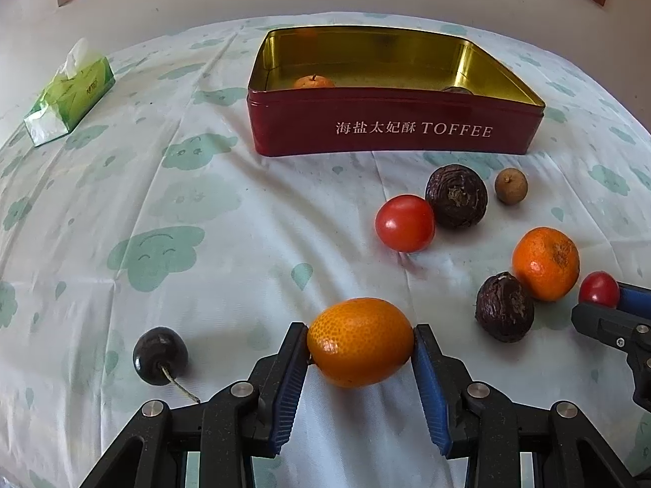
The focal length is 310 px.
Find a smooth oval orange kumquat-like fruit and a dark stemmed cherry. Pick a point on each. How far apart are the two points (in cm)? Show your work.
Smooth oval orange kumquat-like fruit: pixel (359, 341), depth: about 10.3 cm
Dark stemmed cherry: pixel (159, 355), depth: about 10.6 cm
Difference across the image: about 8.7 cm
Depth difference = 10.6 - 10.3 = 0.3 cm
Straight-line distance = sqrt(difference across the image^2 + depth difference^2) = sqrt(8.7^2 + 0.3^2) = 8.7 cm
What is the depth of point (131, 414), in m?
0.103
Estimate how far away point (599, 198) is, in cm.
22.0
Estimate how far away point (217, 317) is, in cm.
13.8
